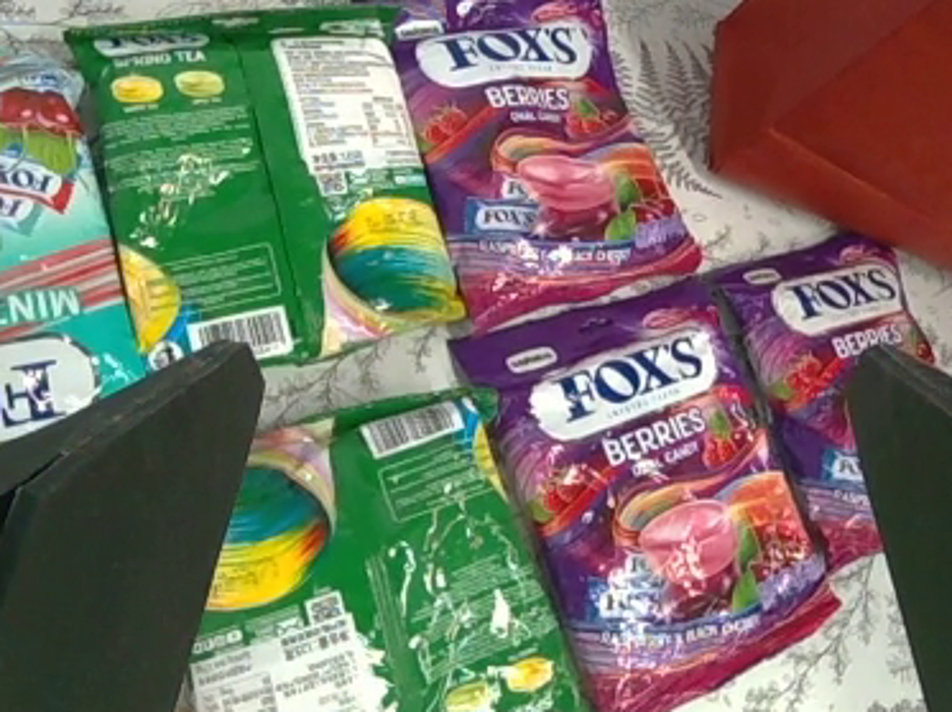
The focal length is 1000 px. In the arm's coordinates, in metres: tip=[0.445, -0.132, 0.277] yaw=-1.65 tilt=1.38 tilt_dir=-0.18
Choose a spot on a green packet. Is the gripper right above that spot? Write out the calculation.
Green packet: pixel (384, 677)
Where the gripper would land: (235, 576)
Error right in the picture ≈ 0.053 m
Error up in the picture ≈ -0.031 m
Picture right, in the arm's axes = (cos(yaw), sin(yaw)) = (cos(-1.65), sin(-1.65)) = (-0.079, -0.997)
Picture up, in the arm's axes = (-sin(yaw), cos(yaw)) = (0.997, -0.079)
Move = error right · picture right + error up · picture up = 0.053 · (-0.079, -0.997) + (-0.031) · (0.997, -0.079) = (-0.035, -0.050) m
Target = tip + move = (0.445, -0.132) + (-0.035, -0.050) = (0.410, -0.182) m
Length of the move = √((-0.035)² + (-0.050)²) = 0.061 m
Lined up (within 0.02 m)? 0.061 ≥ 0.02, so no
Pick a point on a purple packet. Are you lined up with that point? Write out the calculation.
Purple packet: pixel (685, 567)
Where the gripper would land: (235, 576)
Error right in the picture ≈ 0.182 m
Error up in the picture ≈ 0.016 m
Picture right, in the arm's axes = (cos(yaw), sin(yaw)) = (cos(-1.65), sin(-1.65)) = (-0.079, -0.997)
Picture up, in the arm's axes = (-sin(yaw), cos(yaw)) = (0.997, -0.079)
Move = error right · picture right + error up · picture up = 0.182 · (-0.079, -0.997) + 0.016 · (0.997, -0.079) = (0.002, -0.183) m
Target = tip + move = (0.445, -0.132) + (0.002, -0.183) = (0.447, -0.315) m
Length of the move = √(0.002² + (-0.183)²) = 0.183 m
Lined up (within 0.02 m)? 0.183 ≥ 0.02, so no
